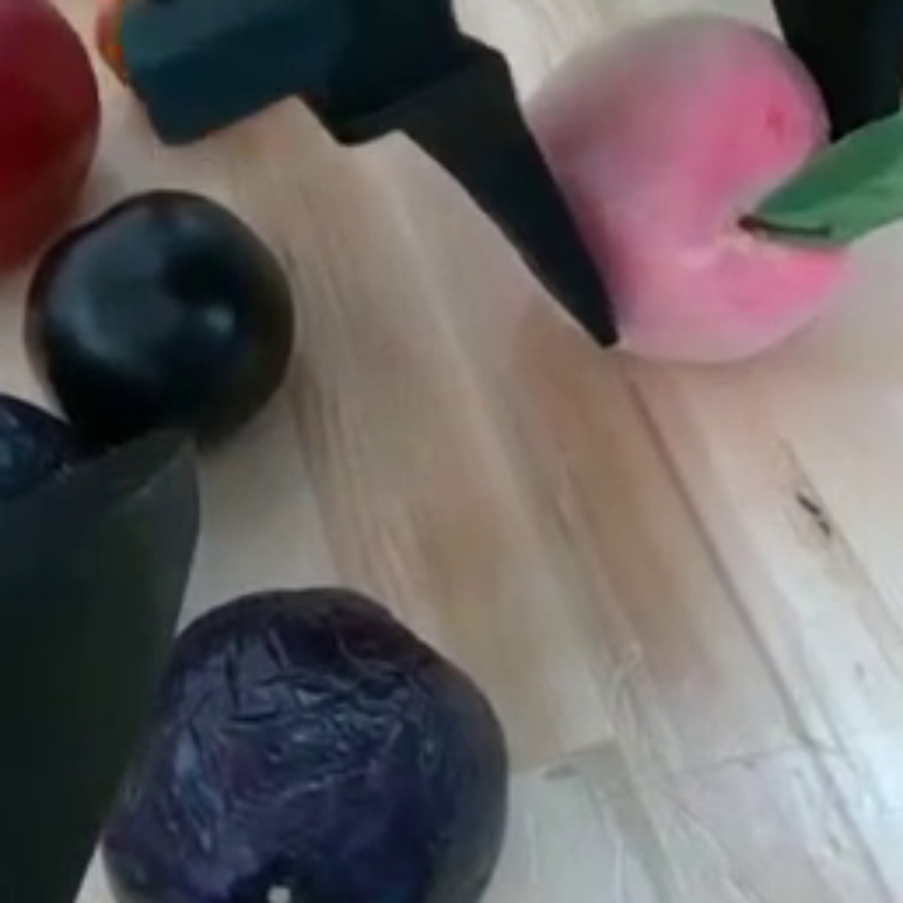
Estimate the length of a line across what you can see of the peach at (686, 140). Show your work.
Real size ≈ 7.0 cm
Edge pixels: (641, 28), (768, 346)
Size in the image = √((768 - 641)² + (346 - 28)²) = 342 px
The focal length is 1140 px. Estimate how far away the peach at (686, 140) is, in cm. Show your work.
Distance = focal length · real size / size in the image = 1140 · 7.0 / 342 = 23.3 cm
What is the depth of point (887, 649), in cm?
22.9
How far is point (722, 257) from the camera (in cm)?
22.3
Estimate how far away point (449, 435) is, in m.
0.26
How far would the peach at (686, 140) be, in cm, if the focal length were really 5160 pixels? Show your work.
Distance = focal length · real size / size in the image = 5160 · 7.0 / 342 = 105.6 cm
